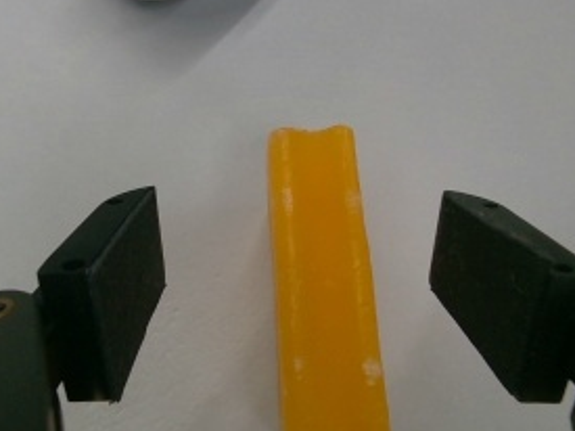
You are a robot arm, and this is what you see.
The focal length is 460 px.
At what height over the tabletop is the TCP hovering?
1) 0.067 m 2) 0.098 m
2) 0.098 m
